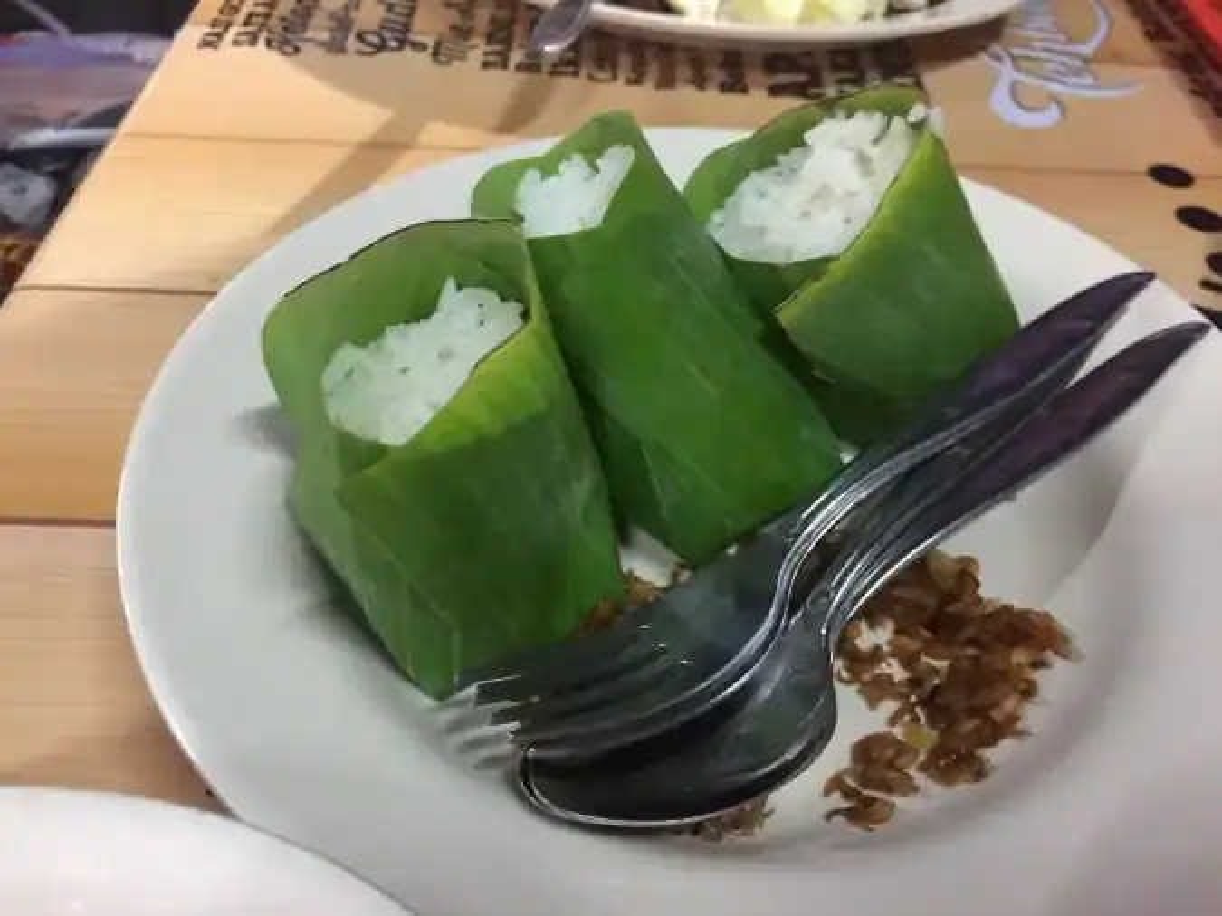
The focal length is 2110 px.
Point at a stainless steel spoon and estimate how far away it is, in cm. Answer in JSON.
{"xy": [801, 659], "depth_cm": 45.8}
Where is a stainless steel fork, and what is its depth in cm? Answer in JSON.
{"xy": [766, 567], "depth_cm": 47.7}
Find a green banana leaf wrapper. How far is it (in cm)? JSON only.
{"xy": [455, 482], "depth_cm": 45.2}
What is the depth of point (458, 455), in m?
0.450
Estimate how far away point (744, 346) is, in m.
0.510
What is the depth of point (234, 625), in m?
0.443
